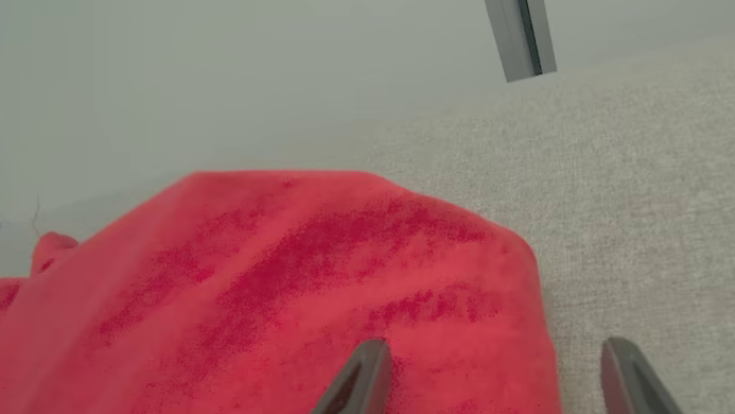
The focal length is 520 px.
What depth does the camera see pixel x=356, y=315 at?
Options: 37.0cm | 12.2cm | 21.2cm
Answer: 12.2cm
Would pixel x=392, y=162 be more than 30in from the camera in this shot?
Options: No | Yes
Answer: No
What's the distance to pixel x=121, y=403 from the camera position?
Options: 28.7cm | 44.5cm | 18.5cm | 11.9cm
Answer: 11.9cm
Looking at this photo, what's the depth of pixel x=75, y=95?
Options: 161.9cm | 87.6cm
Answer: 87.6cm
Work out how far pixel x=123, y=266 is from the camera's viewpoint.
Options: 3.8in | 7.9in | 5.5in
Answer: 5.5in
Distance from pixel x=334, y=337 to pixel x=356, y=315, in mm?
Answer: 7mm.
